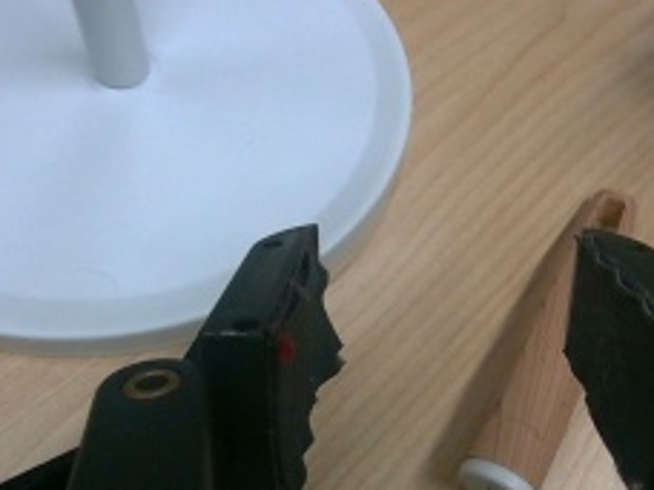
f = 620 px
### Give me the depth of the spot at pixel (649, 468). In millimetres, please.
73

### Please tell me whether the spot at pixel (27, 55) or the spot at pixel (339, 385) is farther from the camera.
spot at pixel (27, 55)

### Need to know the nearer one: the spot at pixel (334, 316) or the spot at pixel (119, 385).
spot at pixel (119, 385)

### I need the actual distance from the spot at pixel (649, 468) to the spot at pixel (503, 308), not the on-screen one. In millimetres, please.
132

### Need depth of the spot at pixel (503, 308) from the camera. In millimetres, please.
204

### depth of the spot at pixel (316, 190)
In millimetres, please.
212

